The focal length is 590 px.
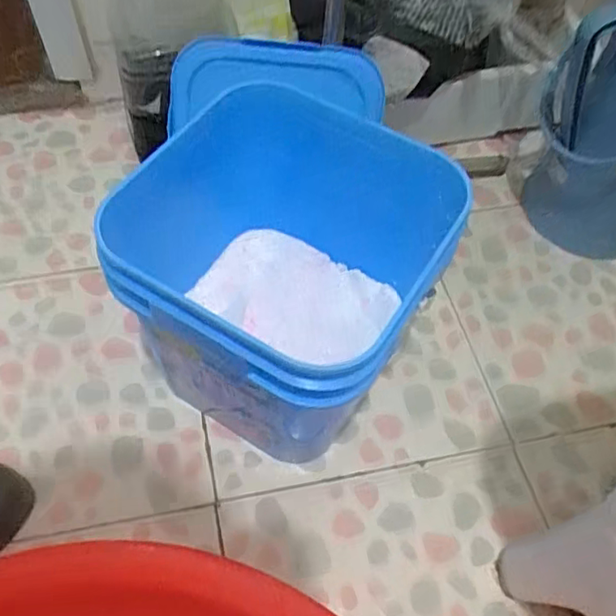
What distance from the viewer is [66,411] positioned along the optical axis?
0.59 metres

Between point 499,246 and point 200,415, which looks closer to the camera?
point 200,415

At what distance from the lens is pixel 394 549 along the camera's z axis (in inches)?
21.11

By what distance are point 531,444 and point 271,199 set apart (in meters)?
0.37

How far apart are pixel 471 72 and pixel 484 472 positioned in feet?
1.59

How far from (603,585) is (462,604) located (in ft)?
0.43

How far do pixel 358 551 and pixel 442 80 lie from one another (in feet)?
1.81

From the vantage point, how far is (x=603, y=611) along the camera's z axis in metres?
0.42

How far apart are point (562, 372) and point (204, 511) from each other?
414mm

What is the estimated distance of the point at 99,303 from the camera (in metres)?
0.67

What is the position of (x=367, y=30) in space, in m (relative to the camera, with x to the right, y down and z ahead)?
(0.065, -0.307, 0.676)

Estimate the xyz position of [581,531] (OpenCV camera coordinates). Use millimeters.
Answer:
(205, 169, 452)

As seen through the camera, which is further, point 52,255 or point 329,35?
point 52,255

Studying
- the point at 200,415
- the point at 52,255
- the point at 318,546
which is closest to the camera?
the point at 318,546

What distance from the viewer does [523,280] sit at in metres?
0.74

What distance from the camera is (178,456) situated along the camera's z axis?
0.58m

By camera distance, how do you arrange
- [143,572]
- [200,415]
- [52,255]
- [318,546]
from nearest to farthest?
[143,572], [318,546], [200,415], [52,255]

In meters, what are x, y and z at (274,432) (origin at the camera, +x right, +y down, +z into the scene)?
(-0.030, 0.110, 0.516)

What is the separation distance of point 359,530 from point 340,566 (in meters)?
0.04

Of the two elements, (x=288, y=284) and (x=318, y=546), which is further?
(x=288, y=284)

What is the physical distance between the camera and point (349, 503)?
1.843 ft

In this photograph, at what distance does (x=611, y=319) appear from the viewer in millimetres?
715

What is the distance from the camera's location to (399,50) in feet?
2.19
